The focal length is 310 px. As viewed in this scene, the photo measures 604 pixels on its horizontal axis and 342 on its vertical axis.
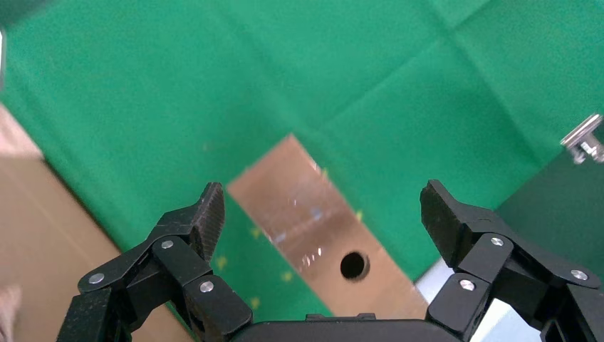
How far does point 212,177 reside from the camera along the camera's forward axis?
413 mm

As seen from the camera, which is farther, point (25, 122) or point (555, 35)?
point (555, 35)

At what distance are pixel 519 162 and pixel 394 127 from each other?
0.729 feet

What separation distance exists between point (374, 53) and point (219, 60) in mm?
221

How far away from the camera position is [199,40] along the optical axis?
1.328ft

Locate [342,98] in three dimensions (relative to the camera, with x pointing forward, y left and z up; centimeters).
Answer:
(44.6, -5.8, 11.0)

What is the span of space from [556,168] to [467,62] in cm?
25.5

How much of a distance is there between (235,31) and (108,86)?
17.5cm

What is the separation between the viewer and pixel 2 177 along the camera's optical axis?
1.115 ft

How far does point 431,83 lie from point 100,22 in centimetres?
46.0

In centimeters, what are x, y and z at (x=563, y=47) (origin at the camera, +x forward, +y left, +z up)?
(50.5, -42.9, 21.0)

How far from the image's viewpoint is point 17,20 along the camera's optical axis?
362 millimetres

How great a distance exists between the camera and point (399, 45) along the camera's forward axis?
461mm

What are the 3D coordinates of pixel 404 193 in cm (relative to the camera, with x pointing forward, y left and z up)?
(46.7, -15.3, -2.8)

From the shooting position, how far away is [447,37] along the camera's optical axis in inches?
18.66

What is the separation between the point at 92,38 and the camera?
1.245 ft

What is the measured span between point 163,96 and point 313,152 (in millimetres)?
211

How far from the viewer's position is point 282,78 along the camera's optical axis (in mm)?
428

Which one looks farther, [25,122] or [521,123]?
[521,123]

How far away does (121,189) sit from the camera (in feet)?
1.28
